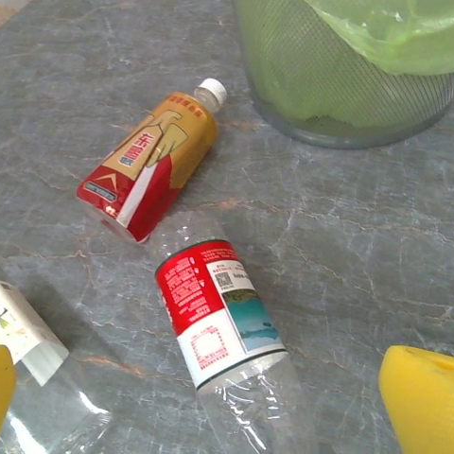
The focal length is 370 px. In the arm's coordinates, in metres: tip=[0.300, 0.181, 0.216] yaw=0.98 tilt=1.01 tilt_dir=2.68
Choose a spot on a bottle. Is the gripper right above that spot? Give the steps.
Bottle: pixel (239, 364)
Where the gripper would land: (250, 411)
Offset right in the picture: about -0.004 m
Offset up in the picture: about 0.025 m
Picture right, in the arm's axes = (cos(yaw), sin(yaw)) = (cos(0.98), sin(0.98)) = (0.557, 0.830)
Picture up, in the arm's axes = (-sin(yaw), cos(yaw)) = (-0.830, 0.557)
Move = offset right * picture right + offset up * picture up = -0.004 * (0.557, 0.830) + 0.025 * (-0.830, 0.557) = (-0.023, 0.011) m
New position = tip + move = (0.300, 0.181) + (-0.023, 0.011) = (0.277, 0.192) m
Length of the move = sqrt((-0.023)^2 + 0.011^2) = 0.025 m
Lined up (within 0.02 m)? 0.025 >= 0.02, so no
